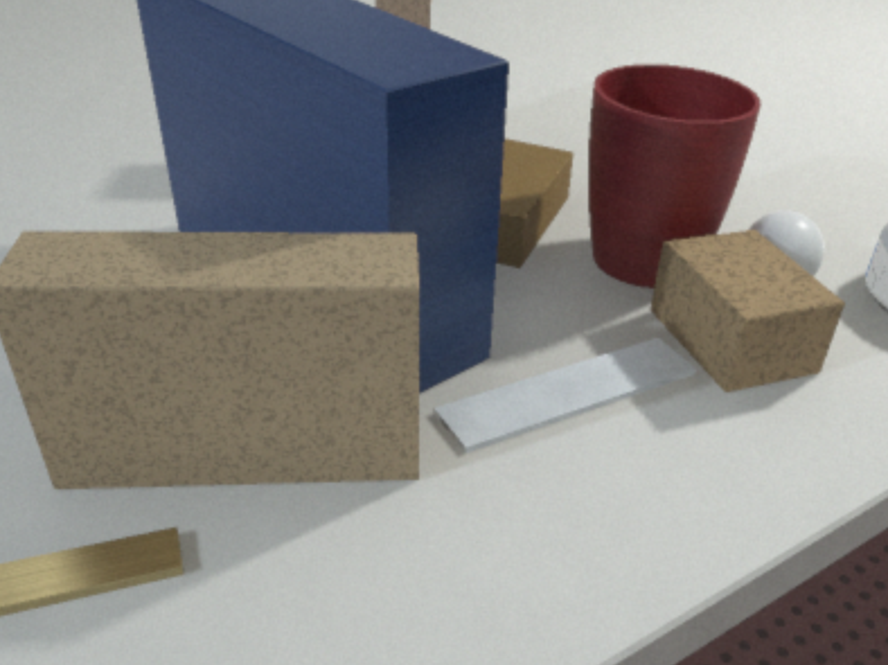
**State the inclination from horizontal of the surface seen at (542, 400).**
0 degrees

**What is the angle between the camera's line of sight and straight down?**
56 degrees

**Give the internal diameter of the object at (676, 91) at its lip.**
3 inches

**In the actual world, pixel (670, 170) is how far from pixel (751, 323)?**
4 inches

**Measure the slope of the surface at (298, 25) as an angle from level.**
0 degrees

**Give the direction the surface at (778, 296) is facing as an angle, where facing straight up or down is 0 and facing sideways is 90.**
0 degrees

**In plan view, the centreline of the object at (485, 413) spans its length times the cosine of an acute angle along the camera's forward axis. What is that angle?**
61 degrees

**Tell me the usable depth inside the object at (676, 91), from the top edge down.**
4 inches

